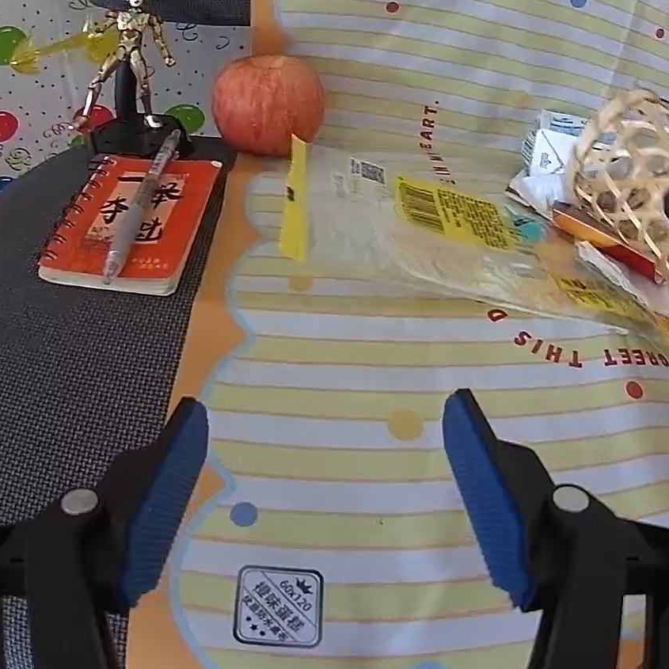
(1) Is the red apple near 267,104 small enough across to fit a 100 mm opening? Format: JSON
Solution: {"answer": true}
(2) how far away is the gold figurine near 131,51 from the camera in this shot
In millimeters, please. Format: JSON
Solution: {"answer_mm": 286}
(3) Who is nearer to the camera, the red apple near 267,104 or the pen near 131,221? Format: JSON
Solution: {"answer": "pen"}
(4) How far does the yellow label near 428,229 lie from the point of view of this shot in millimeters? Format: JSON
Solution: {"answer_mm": 232}
